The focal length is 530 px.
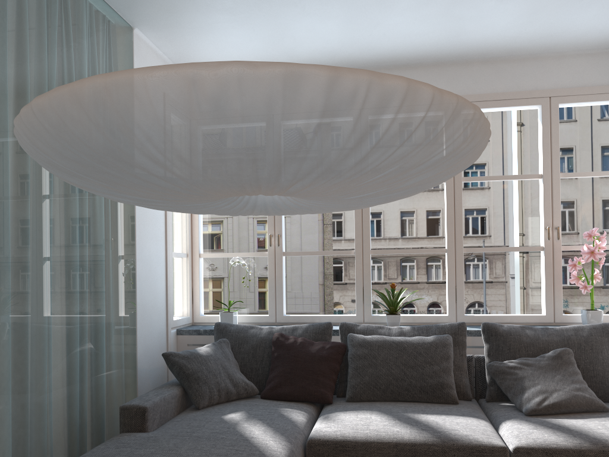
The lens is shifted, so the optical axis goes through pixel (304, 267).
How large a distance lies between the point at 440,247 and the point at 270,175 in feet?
188

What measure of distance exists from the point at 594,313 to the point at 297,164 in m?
3.10

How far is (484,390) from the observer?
334 cm

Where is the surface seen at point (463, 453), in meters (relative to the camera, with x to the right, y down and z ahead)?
(0.74, 0.86, 2.44)

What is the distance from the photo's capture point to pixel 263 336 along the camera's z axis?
351 cm

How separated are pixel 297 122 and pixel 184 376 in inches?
90.7

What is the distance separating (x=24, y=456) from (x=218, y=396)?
3.59 feet

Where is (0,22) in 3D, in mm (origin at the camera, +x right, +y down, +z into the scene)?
(-1265, -1024, 2192)

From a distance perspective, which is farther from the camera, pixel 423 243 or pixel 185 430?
pixel 423 243

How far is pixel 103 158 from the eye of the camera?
1.30 metres

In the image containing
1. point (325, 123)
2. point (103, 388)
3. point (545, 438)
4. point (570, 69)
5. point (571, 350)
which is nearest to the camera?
point (325, 123)

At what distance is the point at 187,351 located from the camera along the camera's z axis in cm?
326

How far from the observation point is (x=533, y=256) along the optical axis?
50112 mm

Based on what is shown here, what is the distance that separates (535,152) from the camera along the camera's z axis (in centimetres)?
5018

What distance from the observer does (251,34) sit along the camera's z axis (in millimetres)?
3454

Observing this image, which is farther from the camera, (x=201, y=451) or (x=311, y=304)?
(x=311, y=304)

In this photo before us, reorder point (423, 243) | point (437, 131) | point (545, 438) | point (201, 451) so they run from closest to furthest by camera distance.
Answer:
1. point (437, 131)
2. point (201, 451)
3. point (545, 438)
4. point (423, 243)

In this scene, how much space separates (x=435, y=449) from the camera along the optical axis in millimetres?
2470

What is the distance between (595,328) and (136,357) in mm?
2858

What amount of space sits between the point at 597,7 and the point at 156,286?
329 cm

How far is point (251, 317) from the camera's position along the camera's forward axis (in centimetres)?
418

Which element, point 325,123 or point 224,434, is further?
point 224,434

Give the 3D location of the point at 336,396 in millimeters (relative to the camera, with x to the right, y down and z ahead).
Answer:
(205, 829, 3394)
